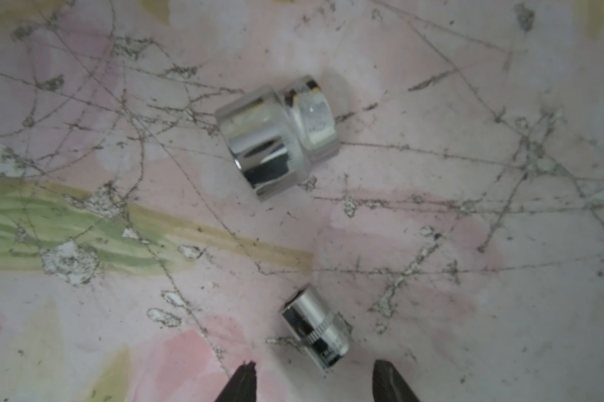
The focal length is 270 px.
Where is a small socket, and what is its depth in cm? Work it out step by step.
Location: (316, 325)
Edge pixels: (291, 299), (343, 357)
Apparent size = √((343 − 291)² + (357 − 299)²) = 78 px
Physical size ≈ 2.7 cm
Distance from the camera = focal length × physical size / apparent size = 270 × 2.7 / 78 = 9.3 cm
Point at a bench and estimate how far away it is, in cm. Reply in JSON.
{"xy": [515, 111], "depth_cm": 10.1}
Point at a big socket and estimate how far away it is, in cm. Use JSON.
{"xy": [278, 134], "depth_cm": 8.1}
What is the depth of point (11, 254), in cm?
12.4
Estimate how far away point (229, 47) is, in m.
0.110
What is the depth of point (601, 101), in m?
0.098
